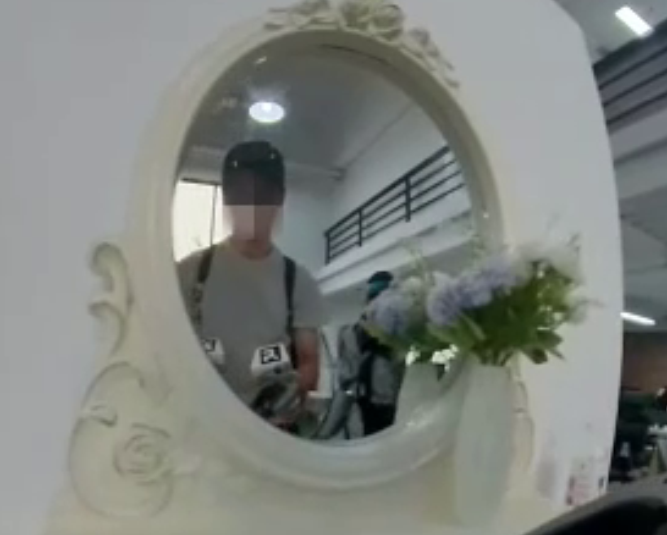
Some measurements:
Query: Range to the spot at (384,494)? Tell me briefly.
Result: About 40.8 centimeters.
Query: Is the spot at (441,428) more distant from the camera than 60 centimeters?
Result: No.
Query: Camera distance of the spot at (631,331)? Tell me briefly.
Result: I'd estimate 456.4 centimeters.
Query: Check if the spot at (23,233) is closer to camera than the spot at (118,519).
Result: No.
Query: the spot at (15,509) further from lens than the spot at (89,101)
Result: No.
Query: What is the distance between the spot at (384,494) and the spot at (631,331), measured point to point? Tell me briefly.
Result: I'd say 591.2 centimeters.
